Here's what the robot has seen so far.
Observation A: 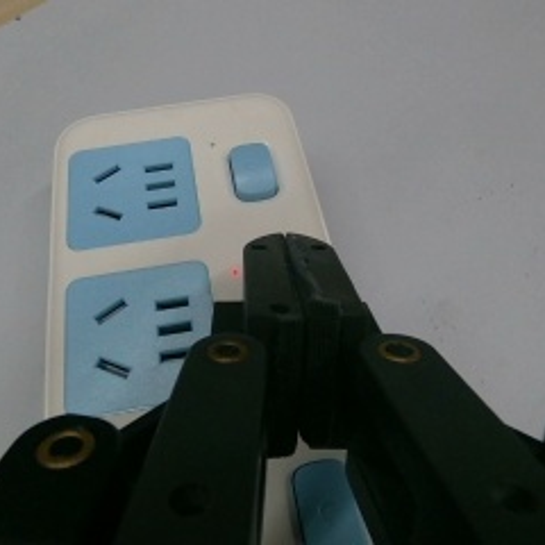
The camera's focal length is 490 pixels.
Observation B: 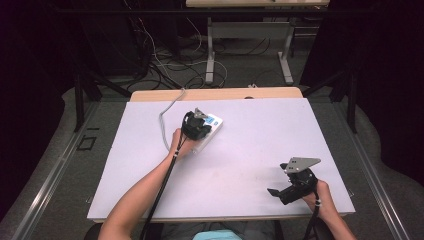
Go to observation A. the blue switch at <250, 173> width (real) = 12 mm.
